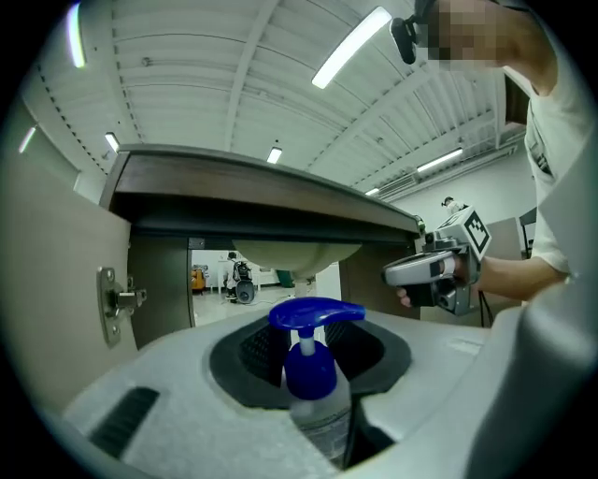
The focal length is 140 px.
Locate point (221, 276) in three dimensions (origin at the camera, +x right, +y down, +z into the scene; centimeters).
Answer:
(-185.9, 90.1, 294.1)

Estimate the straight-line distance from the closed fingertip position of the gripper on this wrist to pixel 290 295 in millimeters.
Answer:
2812

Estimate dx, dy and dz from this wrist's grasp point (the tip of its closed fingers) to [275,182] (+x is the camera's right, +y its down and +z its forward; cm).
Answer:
(-4.1, -12.0, 5.5)

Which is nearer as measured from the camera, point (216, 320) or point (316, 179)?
point (316, 179)

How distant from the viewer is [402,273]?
6.42 inches

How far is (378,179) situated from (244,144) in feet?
11.478

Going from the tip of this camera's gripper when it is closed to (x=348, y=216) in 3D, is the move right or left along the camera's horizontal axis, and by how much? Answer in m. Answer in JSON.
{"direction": "right", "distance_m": 0.067}

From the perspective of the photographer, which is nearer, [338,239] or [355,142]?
[338,239]

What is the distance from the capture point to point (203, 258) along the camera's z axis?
127.08 inches

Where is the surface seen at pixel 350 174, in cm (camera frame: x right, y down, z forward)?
(135.7, -176.8, 364.4)

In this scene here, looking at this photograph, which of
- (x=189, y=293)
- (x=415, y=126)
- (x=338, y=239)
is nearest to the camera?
(x=338, y=239)

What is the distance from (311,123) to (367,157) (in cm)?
163.3

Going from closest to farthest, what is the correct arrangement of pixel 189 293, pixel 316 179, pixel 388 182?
pixel 316 179 < pixel 189 293 < pixel 388 182

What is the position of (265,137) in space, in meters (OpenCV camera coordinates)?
(-0.692, -1.887, 2.303)

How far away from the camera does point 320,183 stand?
206mm

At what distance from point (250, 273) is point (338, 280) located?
1726 mm

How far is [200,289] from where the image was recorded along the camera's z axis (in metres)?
2.720

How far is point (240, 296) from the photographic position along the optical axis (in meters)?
2.224

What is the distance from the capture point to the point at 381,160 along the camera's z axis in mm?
2975

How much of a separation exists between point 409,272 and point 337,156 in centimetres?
344.3

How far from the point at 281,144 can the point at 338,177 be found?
1908 mm

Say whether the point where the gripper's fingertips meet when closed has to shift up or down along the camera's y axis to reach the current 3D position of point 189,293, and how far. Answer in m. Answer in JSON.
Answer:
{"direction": "down", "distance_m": 0.139}

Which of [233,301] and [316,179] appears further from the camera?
[233,301]

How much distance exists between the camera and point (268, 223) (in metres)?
0.173

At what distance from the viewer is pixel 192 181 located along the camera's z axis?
0.115m

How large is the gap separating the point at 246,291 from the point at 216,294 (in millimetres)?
1077

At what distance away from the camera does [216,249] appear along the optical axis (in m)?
0.495
